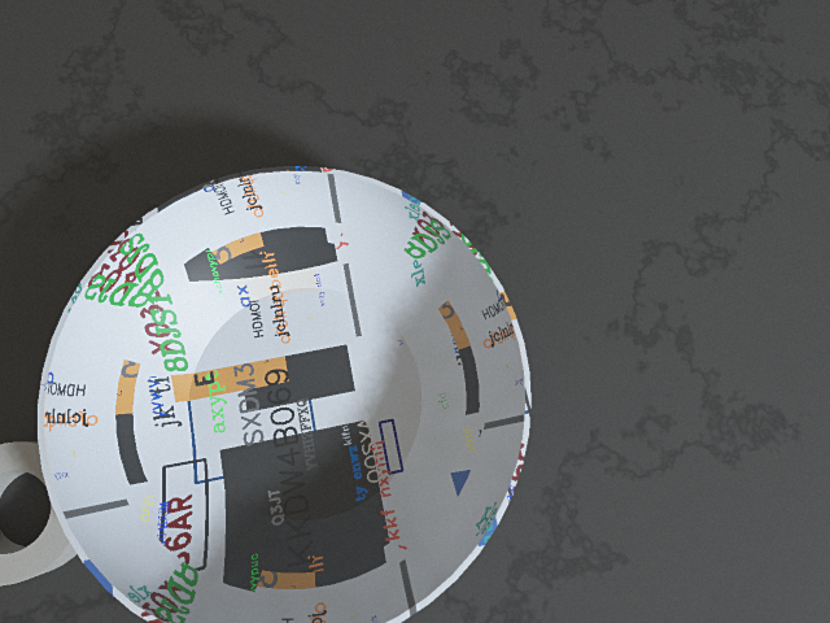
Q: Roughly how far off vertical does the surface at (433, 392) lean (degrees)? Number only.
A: 55
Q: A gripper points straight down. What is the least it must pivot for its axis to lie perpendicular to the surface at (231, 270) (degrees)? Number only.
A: 40
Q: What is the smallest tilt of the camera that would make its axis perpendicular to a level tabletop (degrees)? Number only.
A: 14
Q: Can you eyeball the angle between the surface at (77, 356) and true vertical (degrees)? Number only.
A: 17
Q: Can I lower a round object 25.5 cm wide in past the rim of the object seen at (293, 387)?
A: no
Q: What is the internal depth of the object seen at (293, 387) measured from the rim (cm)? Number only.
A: 5.0
